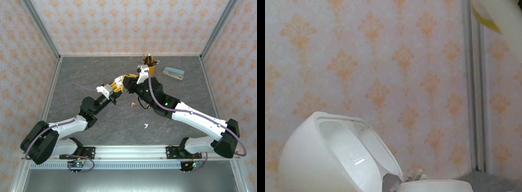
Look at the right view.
So how far away from us is pixel (432, 38) in this picture (cm)? Answer in a sentence. Pixel (432, 38) sits about 79.8 centimeters away.
In this picture, how far from the camera is pixel (271, 14) (cm)? Answer in a sentence. Pixel (271, 14) sits about 57.6 centimeters away.
How far into the scene is pixel (393, 22), counting from the camera (cm)? Tell me briefly. Looks like 72.6 centimeters.
Find the distance between pixel (486, 30) and the camera. Answer in cm. Tell me briefly. 84.4 centimeters from the camera.
State how much farther from the camera pixel (339, 90) is than pixel (341, 184). Answer in cm. Answer in a sentence. Depth difference is 60.0 centimeters.
How far off is pixel (500, 83) from whoever took this picture (cm)? Tell me briefly. Maybe 83.9 centimeters.
Distance, pixel (486, 30) to pixel (271, 14) (cm)? Answer in a sentence. I get 47.7 centimeters.
